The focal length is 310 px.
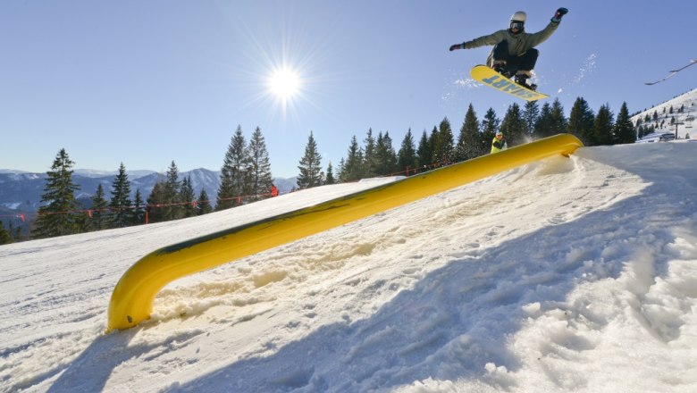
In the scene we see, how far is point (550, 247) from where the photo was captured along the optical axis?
7.45 ft

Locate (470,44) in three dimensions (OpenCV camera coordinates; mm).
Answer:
(2779, -3471, 7043)

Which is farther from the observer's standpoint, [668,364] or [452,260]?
[452,260]

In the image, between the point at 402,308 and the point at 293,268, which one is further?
the point at 293,268

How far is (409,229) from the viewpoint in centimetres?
377

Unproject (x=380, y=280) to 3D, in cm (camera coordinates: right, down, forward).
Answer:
(24, 64, 237)

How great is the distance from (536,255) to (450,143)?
159ft

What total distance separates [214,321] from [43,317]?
2.01m

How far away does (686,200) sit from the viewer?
260cm

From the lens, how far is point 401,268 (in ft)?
8.15

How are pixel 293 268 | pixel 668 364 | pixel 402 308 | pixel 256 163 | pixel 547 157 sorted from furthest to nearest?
pixel 256 163, pixel 547 157, pixel 293 268, pixel 402 308, pixel 668 364

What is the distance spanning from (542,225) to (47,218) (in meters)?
41.6

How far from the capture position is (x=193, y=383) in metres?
1.65

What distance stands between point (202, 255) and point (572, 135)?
4.89 m

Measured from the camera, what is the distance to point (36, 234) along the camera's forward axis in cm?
3256

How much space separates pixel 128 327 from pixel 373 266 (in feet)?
6.47

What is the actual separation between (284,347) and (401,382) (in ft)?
2.48

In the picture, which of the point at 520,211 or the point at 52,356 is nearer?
the point at 52,356

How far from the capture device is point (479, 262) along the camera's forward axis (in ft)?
7.46

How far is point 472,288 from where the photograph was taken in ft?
6.49

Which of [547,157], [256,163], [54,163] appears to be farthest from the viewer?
[256,163]

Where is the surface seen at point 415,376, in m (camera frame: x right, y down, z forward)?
(0.30, 0.80, 1.38)

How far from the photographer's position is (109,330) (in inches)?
92.7
